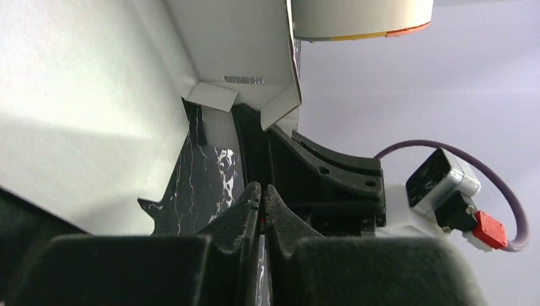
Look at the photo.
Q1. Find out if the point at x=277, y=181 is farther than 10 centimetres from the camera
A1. yes

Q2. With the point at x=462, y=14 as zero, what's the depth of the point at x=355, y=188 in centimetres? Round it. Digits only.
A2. -53

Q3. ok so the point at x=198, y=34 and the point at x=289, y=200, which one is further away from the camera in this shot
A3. point at x=289, y=200

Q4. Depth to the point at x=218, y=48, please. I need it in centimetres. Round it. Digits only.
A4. 18

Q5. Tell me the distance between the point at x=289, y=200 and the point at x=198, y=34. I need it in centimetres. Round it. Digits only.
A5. 13

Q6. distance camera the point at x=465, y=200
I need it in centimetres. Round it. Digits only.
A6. 19

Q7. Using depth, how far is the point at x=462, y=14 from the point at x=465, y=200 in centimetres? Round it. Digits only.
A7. 76

